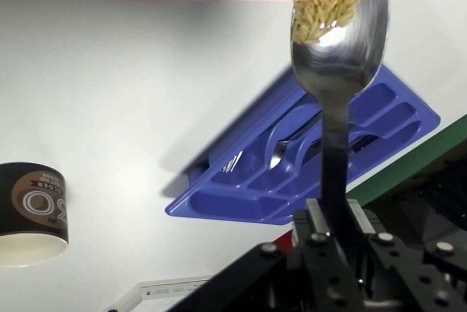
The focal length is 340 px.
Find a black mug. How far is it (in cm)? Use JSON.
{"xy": [19, 201], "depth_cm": 35.9}
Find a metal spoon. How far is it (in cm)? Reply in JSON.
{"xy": [334, 75], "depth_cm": 15.6}
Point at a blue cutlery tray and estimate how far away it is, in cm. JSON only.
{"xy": [236, 207], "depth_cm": 59.1}
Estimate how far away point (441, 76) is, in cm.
49.1
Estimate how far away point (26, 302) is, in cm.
74.4
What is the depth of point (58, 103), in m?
0.332
